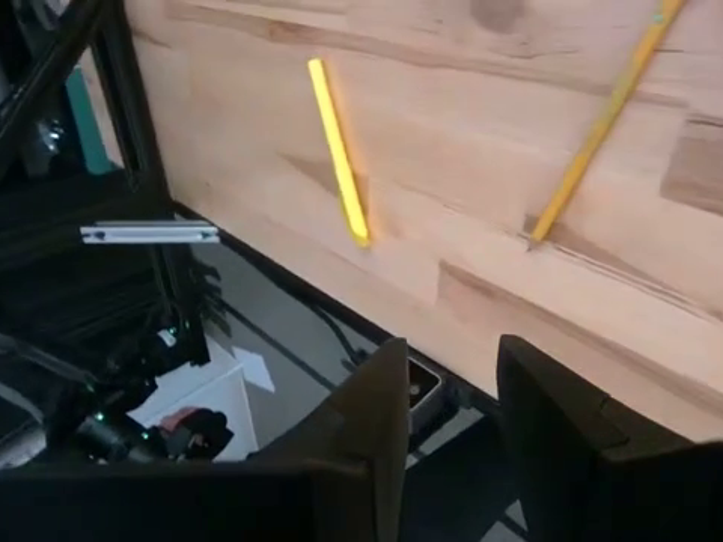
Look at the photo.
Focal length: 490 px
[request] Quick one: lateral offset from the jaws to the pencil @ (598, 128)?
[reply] 0.08 m right.
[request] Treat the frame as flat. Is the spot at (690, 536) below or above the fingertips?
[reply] Below.
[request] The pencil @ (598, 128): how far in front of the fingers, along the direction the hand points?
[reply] 0.14 m.
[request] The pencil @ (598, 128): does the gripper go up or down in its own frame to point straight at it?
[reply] Up.
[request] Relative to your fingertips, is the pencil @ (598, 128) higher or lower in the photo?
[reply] Higher.
